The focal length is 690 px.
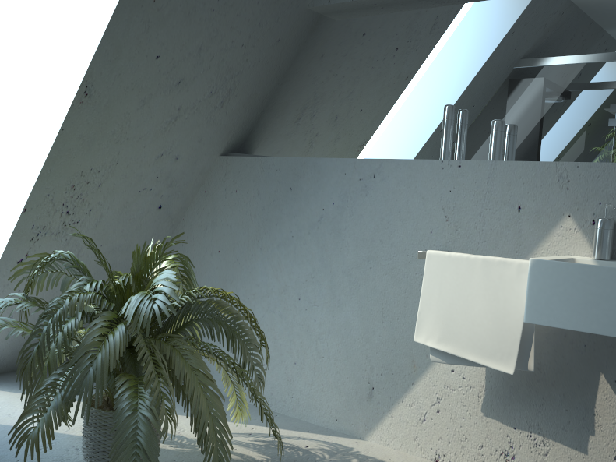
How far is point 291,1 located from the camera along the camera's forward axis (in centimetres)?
312

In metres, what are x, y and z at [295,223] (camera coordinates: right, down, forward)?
(-0.06, -0.04, 3.25)

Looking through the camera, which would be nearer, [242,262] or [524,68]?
[524,68]

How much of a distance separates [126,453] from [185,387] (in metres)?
0.32

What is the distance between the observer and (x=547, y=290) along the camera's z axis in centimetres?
214

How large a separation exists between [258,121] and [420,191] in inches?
42.3

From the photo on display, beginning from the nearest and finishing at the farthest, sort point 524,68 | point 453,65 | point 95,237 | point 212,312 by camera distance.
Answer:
point 212,312, point 524,68, point 453,65, point 95,237

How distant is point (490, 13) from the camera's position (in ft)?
9.20

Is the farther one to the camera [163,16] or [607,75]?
[163,16]

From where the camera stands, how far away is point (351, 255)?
120 inches

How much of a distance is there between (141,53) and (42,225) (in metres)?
0.92

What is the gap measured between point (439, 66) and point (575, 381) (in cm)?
137

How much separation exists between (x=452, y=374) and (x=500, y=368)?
0.36 meters

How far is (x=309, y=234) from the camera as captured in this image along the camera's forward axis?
10.5 feet

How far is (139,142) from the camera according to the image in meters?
3.13

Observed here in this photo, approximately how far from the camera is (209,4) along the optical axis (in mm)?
2842

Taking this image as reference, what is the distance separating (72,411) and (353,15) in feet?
7.28

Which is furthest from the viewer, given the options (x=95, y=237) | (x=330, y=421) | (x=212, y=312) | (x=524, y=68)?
(x=95, y=237)

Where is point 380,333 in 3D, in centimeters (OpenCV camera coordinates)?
(31, 44, 296)

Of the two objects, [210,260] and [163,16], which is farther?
[210,260]

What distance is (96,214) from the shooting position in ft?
10.8

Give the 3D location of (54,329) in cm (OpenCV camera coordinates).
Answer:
(-75, 29, 203)

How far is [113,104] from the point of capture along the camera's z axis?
2.88m
